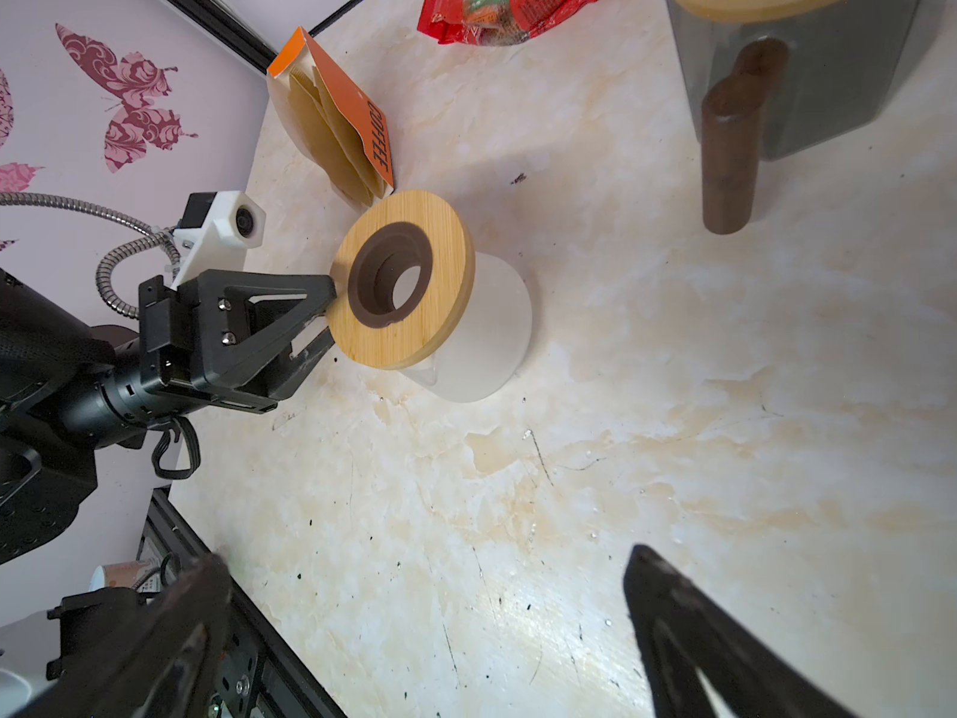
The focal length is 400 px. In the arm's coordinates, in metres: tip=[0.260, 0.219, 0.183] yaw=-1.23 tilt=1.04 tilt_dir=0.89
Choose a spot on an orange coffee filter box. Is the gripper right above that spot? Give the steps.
Orange coffee filter box: pixel (335, 125)
Where the gripper would land: (631, 530)
Offset right in the image ≈ -0.178 m
Offset up in the image ≈ 0.323 m
Image right, in the arm's axes = (cos(yaw), sin(yaw)) = (cos(-1.23), sin(-1.23)) = (0.334, -0.942)
Image up, in the arm's axes = (-sin(yaw), cos(yaw)) = (0.942, 0.334)
Move = offset right × image right + offset up × image up = -0.178 × (0.334, -0.942) + 0.323 × (0.942, 0.334) = (0.245, 0.276) m
Target = tip + move = (0.260, 0.219) + (0.245, 0.276) = (0.505, 0.495) m
Length of the move = √(0.245² + 0.276²) = 0.369 m
Lined up (within 0.02 m)? 0.369 ≥ 0.02, so no
